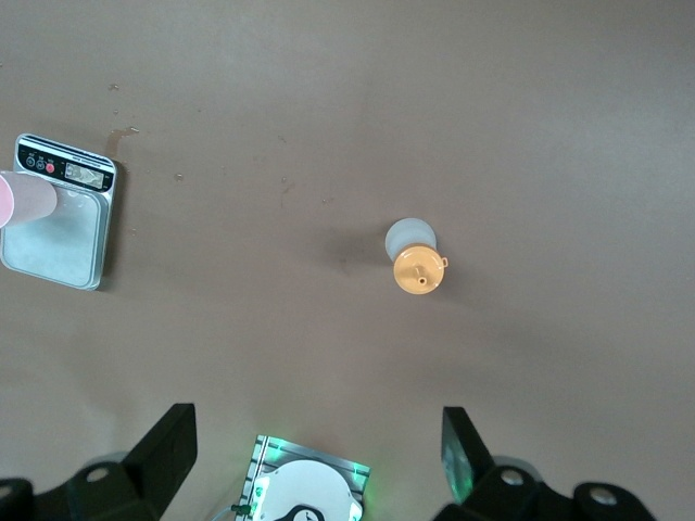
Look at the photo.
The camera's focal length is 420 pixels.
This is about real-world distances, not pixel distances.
The segment joining the spot at (545, 342) and the spot at (566, 365) has a length of five centimetres.
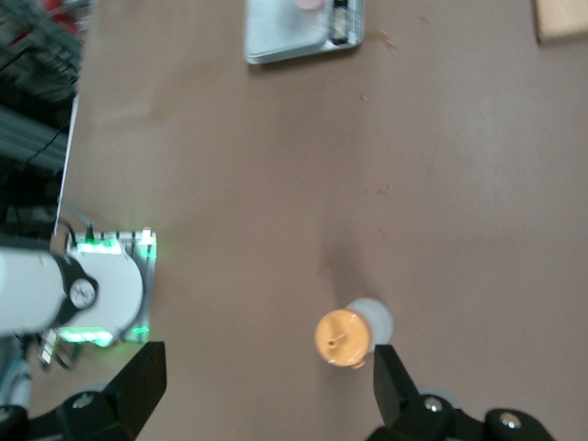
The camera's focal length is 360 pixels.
The segment joining the spot at (271, 423) and the spot at (270, 95) has a length of fifty-two centimetres.
